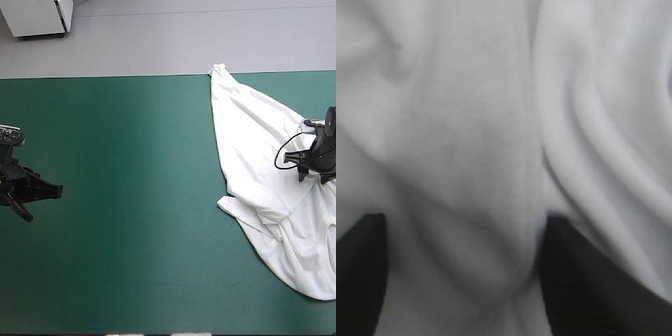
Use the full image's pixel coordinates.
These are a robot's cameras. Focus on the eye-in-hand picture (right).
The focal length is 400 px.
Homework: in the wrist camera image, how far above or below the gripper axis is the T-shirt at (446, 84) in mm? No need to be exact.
Up: 50 millimetres.
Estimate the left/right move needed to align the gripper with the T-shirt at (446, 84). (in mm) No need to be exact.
Left: 5 millimetres.
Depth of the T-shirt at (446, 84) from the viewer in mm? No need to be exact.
Roughly 105 millimetres.
